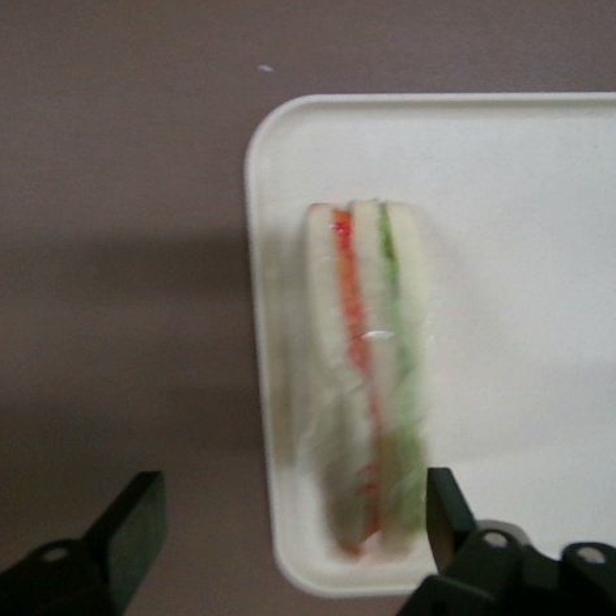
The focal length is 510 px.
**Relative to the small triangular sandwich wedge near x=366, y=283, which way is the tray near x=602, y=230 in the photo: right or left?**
right

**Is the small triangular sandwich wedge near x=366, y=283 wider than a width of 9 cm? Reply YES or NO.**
NO

